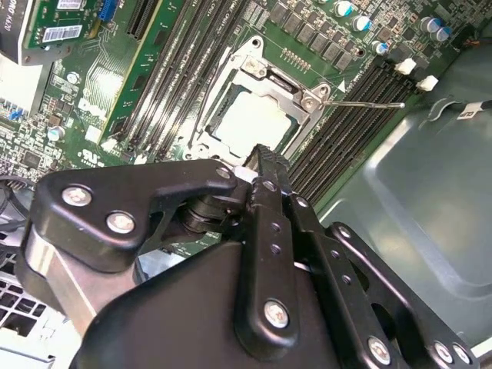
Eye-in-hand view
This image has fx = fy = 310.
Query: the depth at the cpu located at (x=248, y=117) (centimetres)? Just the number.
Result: 21.2
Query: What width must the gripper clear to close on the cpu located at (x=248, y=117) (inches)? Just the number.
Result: 1.7
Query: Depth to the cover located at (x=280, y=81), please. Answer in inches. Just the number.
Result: 8.0
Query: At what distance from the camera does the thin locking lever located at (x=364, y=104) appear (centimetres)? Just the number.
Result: 21.2
